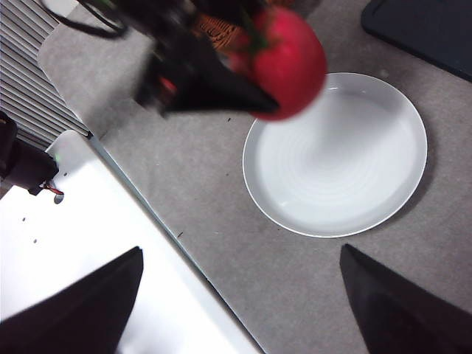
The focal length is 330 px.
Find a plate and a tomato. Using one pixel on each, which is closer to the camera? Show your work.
Plate: at (330, 171), depth: about 35.1 cm
Tomato: at (284, 63), depth: about 22.5 cm
Comparison: 22.5 < 35.1
Answer: tomato
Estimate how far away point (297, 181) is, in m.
0.361
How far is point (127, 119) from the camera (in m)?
0.504
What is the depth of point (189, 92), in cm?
22.9
